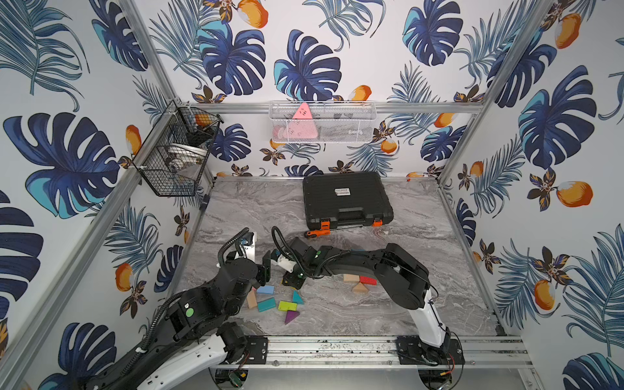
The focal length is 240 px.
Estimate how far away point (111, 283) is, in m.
0.673
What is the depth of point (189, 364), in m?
0.572
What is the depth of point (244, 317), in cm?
82.7
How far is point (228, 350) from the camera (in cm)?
63.3
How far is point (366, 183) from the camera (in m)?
1.126
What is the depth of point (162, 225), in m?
0.879
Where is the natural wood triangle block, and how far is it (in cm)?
(358, 288), 88.1 cm
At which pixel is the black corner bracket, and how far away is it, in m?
(207, 197), 1.163 m
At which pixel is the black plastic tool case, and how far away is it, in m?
(334, 199), 1.085 m
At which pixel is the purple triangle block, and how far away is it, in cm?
(291, 315), 81.6 cm
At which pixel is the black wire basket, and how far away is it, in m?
(170, 162), 0.852 m
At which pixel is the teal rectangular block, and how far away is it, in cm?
(267, 304), 84.7 cm
